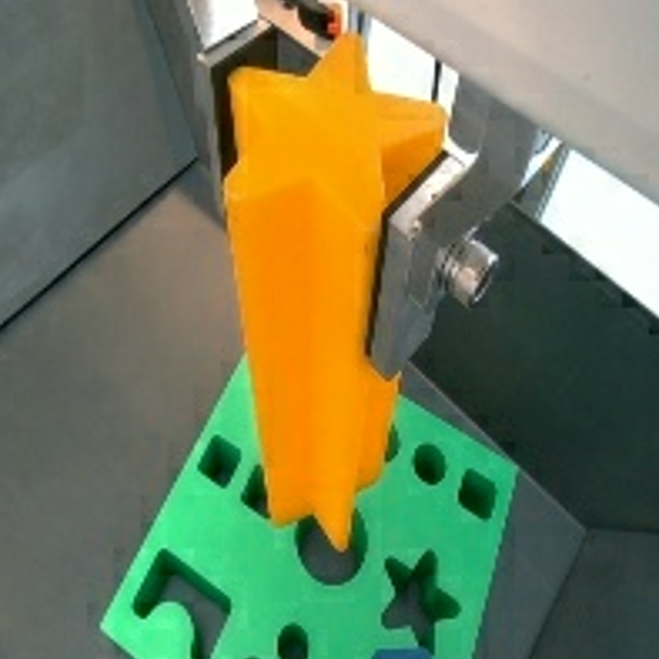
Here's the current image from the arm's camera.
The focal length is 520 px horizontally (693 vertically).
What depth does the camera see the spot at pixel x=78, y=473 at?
17.0 inches
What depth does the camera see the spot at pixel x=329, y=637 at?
13.7 inches
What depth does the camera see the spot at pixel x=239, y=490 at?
15.3 inches
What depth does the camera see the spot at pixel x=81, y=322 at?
19.6 inches
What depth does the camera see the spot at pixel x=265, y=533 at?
14.8 inches
